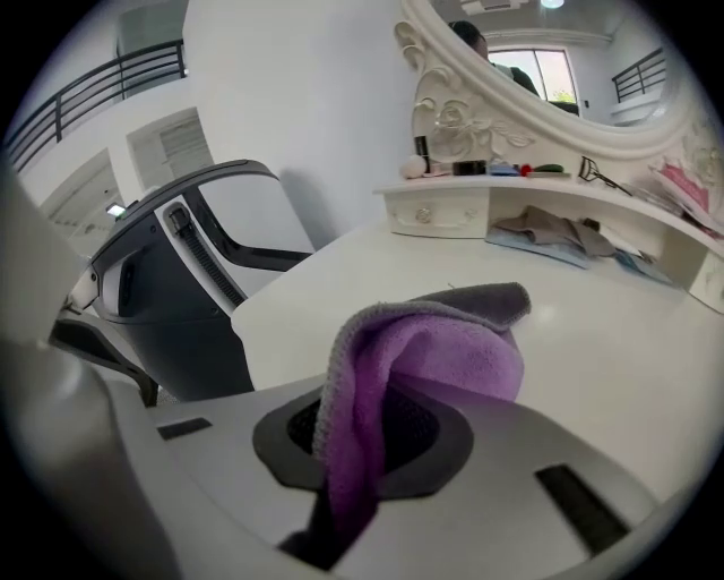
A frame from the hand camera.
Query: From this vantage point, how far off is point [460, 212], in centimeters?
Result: I'd say 21.5 cm.
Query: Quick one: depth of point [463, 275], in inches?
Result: About 7.0 in.
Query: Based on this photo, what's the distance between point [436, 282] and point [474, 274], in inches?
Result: It's about 1.8 in.
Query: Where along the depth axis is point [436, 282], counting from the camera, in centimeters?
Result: Estimated at 18.2 cm.
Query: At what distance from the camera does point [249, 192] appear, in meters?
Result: Roughly 0.360 m from the viewpoint.
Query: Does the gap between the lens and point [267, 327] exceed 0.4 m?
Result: No
